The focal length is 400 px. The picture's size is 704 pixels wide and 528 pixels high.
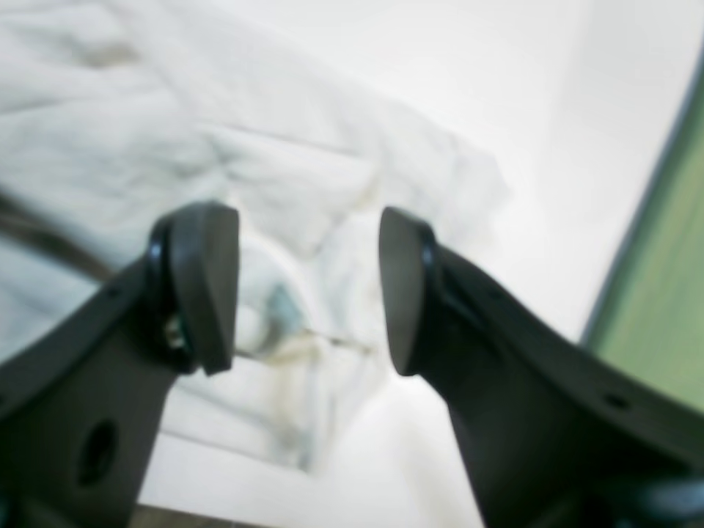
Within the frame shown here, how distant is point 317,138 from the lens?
0.19 m

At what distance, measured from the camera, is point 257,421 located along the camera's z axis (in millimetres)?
193

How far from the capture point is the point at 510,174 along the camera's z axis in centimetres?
23.7

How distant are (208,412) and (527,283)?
0.19m

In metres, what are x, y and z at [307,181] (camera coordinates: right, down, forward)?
(-0.020, -0.036, 0.177)

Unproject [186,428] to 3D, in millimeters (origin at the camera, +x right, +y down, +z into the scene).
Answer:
(-77, 77, 180)

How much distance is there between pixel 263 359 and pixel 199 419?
40 millimetres

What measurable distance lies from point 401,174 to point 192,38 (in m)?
0.11

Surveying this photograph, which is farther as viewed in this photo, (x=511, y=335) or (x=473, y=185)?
(x=473, y=185)

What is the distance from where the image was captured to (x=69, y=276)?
0.15 m

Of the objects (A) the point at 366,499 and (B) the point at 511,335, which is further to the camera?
(A) the point at 366,499

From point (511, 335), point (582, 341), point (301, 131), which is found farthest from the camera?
point (582, 341)

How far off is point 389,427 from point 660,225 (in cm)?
22.7

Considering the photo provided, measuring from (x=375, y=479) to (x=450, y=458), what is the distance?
0.158 feet

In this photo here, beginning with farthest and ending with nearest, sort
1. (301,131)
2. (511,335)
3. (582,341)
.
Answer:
(582,341) → (301,131) → (511,335)

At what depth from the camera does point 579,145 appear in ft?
0.84

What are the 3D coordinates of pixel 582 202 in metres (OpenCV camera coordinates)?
(0.139, -0.038, 0.261)

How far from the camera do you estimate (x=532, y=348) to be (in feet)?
0.22

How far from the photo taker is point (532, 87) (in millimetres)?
237

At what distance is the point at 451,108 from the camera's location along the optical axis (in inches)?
8.56

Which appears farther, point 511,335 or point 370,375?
point 370,375

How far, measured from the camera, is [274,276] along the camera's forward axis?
0.18 meters

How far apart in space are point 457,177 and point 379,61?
71 millimetres
